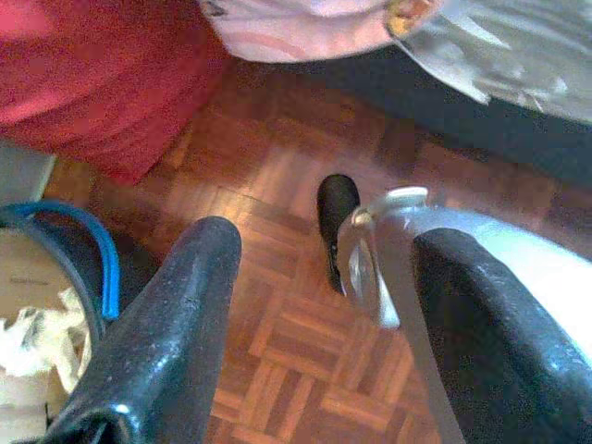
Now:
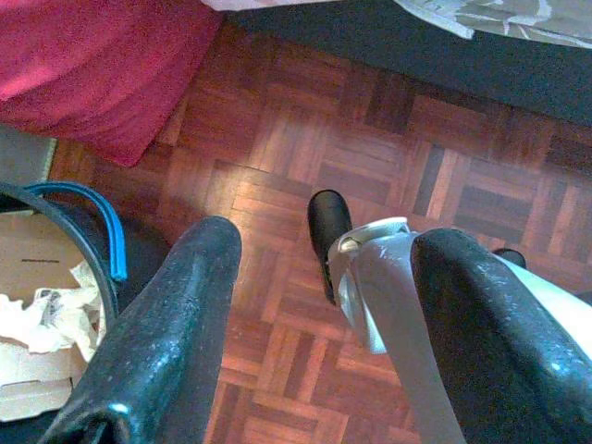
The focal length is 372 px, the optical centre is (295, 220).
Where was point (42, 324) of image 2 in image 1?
[22, 345]
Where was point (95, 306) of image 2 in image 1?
[80, 330]
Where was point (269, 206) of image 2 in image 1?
[269, 239]
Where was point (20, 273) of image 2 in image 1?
[6, 292]
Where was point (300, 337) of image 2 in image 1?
[286, 374]
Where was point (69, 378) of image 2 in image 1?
[45, 405]
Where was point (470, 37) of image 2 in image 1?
[483, 100]
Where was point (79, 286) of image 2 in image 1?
[65, 308]
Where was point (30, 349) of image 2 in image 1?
[7, 372]
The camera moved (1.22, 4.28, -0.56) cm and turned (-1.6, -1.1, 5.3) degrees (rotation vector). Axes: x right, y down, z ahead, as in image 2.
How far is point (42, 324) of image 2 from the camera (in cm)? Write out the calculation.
Match in image 1: (22, 345)
Lens distortion: small
Corrected for the turn = (22, 345) rotated by (1.6, 1.1, -5.3) degrees = (47, 356)
Disparity in y = 356 − 324 = 32 px
Pixels from centre = 356 − 220 = 136 px
Depth = (focal length × move down − pixels from centre × move ahead) / disparity = (372 × 4.28 − 136 × (-0.56)) / 32 = (1592.16 − (-76.16)) / 32 = 1668.32 / 32 = 52.1 cm
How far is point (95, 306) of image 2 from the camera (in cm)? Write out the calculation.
Match in image 1: (80, 330)
Lens distortion: small
Corrected for the turn = (80, 330) rotated by (1.6, 1.1, -5.3) degrees = (102, 336)
Disparity in y = 336 − 306 = 30 px
Pixels from centre = 336 − 220 = 116 px
Depth = (focal length × move down − pixels from centre × move ahead) / disparity = (372 × 4.28 − 116 × (-0.56)) / 30 = (1592.16 − (-64.96)) / 30 = 1657.12 / 30 = 55.2 cm
